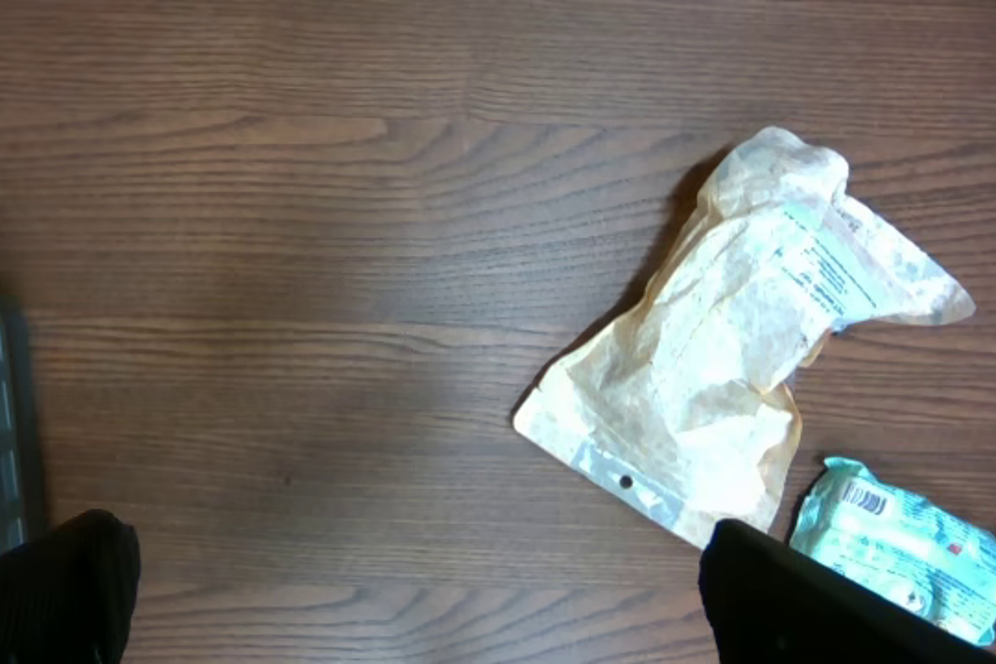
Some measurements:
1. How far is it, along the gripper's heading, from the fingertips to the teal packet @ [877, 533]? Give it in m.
0.191 metres
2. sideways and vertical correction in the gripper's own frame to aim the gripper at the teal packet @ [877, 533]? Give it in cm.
right by 27.2 centimetres, down by 18.7 centimetres
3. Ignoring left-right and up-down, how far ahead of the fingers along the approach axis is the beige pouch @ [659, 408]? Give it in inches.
8.2 inches
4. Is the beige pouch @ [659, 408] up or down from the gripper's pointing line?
down
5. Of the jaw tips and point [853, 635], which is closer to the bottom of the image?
point [853, 635]
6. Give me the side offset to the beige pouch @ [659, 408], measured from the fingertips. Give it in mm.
right by 136 millimetres
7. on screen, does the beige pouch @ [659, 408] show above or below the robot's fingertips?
above
